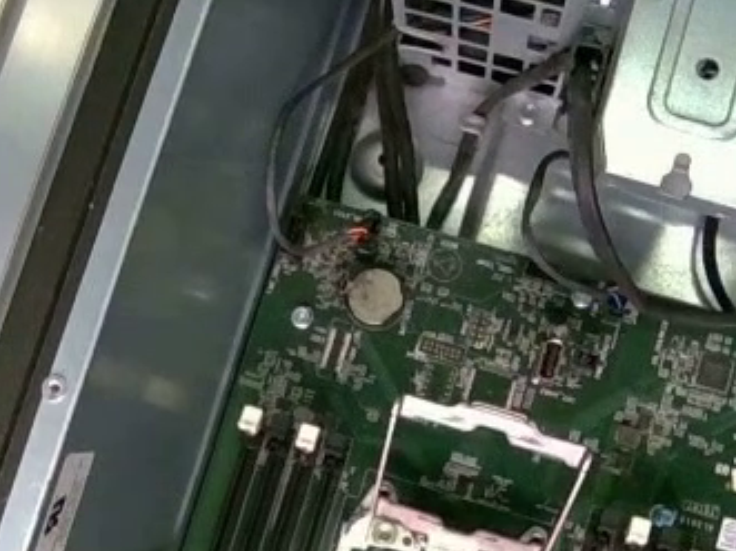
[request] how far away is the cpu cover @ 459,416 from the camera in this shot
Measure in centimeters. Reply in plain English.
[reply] From the lens, the cpu cover @ 459,416 is about 30.1 centimeters away.
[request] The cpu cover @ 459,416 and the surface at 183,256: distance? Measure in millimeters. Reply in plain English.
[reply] Straight-line distance, the cpu cover @ 459,416 to the surface at 183,256: 116 millimeters.
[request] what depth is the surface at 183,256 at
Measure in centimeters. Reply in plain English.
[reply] Looking through the camera, the surface at 183,256 is about 23.7 centimeters away.
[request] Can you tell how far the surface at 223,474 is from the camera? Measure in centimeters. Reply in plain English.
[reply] The estimated depth of the surface at 223,474 from the camera is 31.2 centimeters.
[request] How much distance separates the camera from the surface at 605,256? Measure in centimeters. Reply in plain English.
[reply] Along the camera's viewing axis, the surface at 605,256 is 26.9 centimeters out.
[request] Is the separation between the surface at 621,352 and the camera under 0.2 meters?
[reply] no
